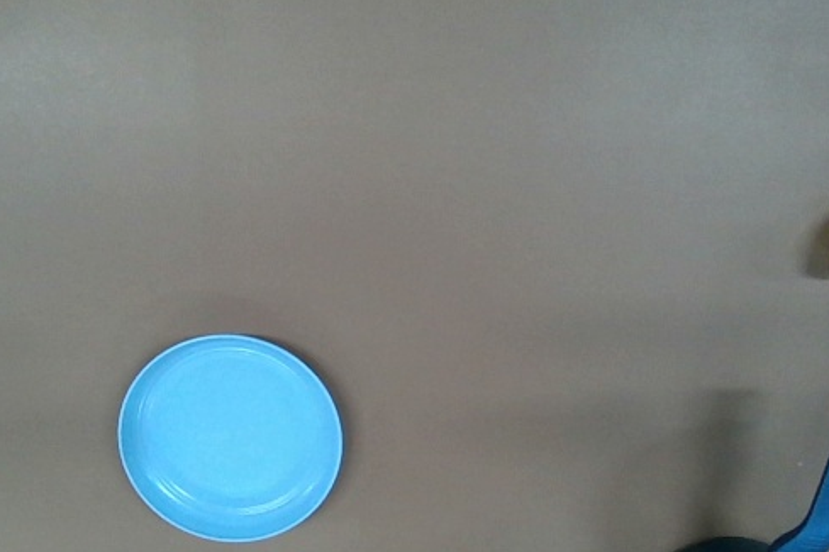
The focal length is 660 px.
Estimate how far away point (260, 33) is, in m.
0.516
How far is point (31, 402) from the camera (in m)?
0.603
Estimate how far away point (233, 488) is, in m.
0.611
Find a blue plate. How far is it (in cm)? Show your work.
Position in the image: (228, 427)
Edge pixels: (119, 438), (341, 438)
Apparent span = 341 − 119 = 222 px
True span ≈ 20.0 cm
Depth = focal length × true span / apparent span = 660 × 20.0 / 222 = 59.5 cm
